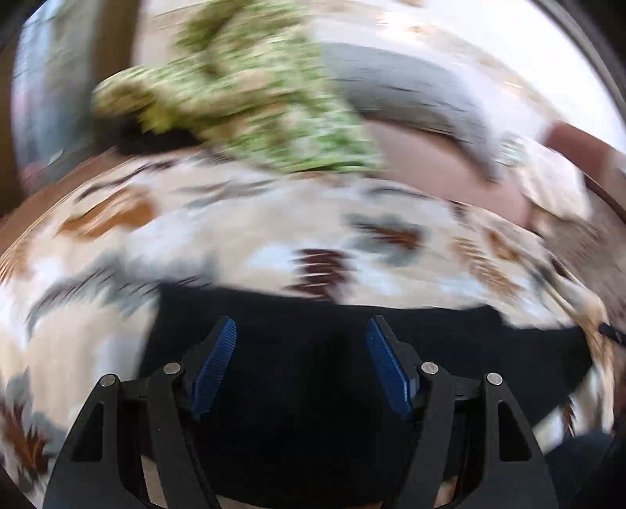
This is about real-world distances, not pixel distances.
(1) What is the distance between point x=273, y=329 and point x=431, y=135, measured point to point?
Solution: Around 624 millimeters, point to point.
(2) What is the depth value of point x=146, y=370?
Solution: Roughly 117 millimeters.
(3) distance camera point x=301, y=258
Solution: It's 240 millimeters away.
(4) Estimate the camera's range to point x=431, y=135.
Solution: 509 millimeters.
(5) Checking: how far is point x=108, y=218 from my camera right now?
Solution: Roughly 215 millimeters.
